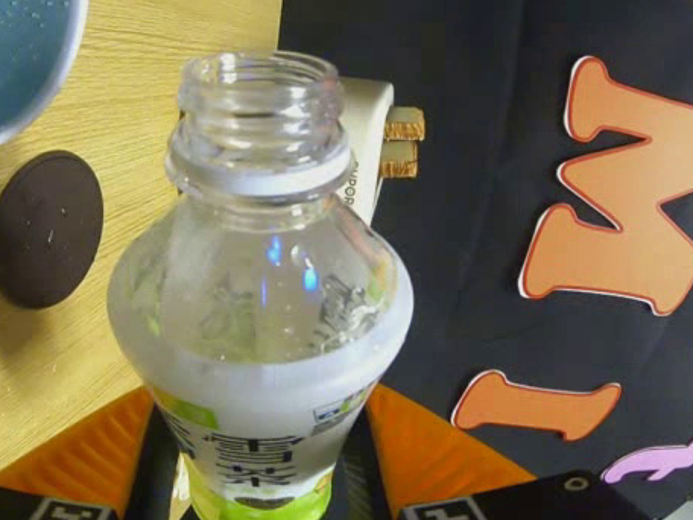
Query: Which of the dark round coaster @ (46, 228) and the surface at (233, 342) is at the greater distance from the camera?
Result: Looks like the dark round coaster @ (46, 228).
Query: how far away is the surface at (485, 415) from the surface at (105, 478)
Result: 810 mm
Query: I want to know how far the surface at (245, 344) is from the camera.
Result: The camera is 85 mm from the surface at (245, 344).
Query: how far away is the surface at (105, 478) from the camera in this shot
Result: I'd estimate 92 mm.
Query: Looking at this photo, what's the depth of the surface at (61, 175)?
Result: 267 mm from the camera.
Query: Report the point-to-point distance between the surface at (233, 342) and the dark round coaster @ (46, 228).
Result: My estimate is 245 mm.
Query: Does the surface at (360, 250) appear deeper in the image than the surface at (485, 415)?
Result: No
